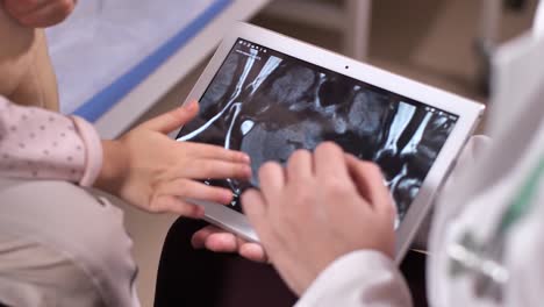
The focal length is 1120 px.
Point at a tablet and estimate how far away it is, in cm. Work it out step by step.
Position in the image: (319, 109)
Endpoints: (193, 91), (460, 147)
Size in pixels = sqrt((460 - 193)**2 + (147 - 91)**2) = 273 px
True size ~ 24.5 cm
Distance = focal length * true size / size in pixels = 1120 * 24.5 / 273 = 100.5 cm
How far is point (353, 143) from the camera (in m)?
0.989
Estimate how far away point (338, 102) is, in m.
1.010
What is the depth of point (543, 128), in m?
0.666
